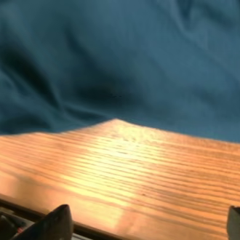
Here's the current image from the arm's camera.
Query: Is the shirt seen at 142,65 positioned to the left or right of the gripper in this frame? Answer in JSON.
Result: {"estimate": "left"}
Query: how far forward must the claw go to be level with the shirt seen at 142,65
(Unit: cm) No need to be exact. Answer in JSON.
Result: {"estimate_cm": 19}
